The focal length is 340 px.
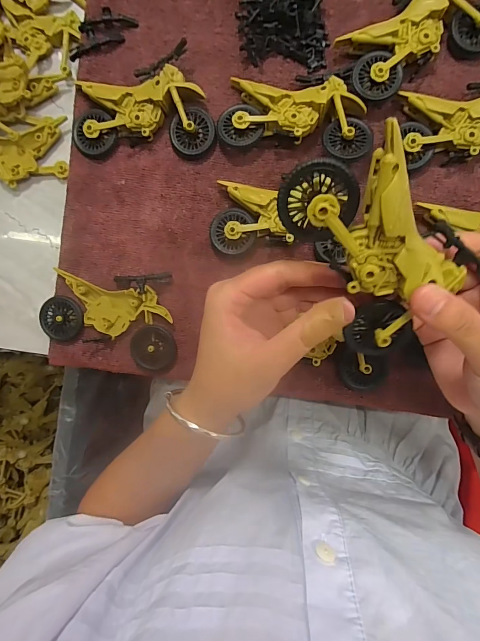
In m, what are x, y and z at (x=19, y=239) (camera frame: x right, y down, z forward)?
(-0.195, -0.071, 0.304)

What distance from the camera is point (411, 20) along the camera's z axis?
0.836ft

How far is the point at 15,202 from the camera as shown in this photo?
308 millimetres

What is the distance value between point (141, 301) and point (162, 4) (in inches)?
9.66

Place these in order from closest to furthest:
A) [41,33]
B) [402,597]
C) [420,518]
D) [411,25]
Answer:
[402,597], [420,518], [411,25], [41,33]

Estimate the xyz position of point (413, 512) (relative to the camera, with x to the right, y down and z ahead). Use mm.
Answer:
(120, 133, 238)

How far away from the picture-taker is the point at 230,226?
0.27m

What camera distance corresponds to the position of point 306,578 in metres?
0.18

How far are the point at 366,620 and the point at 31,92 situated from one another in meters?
0.43

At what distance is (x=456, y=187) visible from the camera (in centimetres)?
27.2

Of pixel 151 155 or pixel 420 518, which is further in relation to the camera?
pixel 151 155

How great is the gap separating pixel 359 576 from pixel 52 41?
44.9cm

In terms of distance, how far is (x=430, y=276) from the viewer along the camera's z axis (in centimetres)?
16.8

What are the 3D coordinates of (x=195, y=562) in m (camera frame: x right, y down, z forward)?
(-0.024, 0.132, 0.187)

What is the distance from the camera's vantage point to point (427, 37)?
0.25 meters

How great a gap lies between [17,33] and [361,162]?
1.021ft

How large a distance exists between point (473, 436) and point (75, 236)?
13.10 inches

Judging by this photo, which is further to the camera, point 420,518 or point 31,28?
point 31,28

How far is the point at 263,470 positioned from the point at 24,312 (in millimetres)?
251

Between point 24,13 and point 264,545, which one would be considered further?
point 24,13

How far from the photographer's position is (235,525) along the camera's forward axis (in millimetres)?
209

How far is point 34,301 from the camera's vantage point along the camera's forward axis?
30.7 centimetres

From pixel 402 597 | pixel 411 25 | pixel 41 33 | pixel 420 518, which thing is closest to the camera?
pixel 402 597
